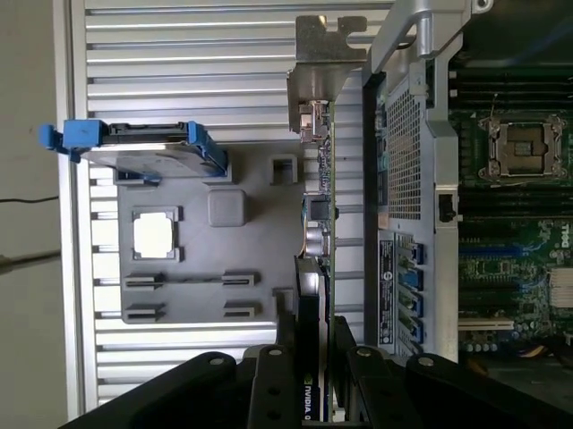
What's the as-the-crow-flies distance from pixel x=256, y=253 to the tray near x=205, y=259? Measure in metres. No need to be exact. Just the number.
0.06
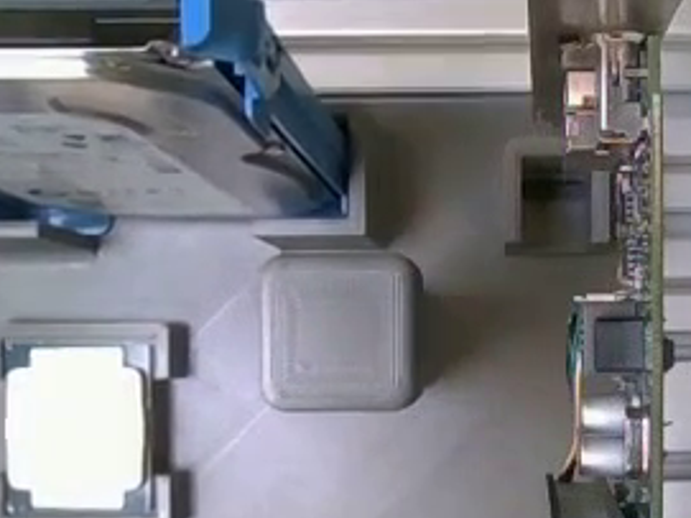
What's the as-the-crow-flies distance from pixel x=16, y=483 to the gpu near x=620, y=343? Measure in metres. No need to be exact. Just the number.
0.23
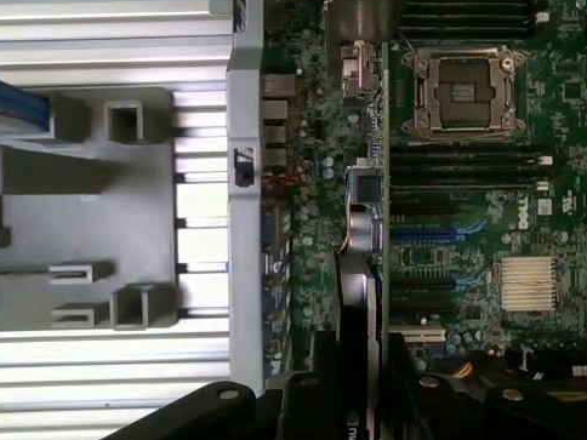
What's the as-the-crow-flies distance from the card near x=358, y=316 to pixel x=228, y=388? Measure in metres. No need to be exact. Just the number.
0.05
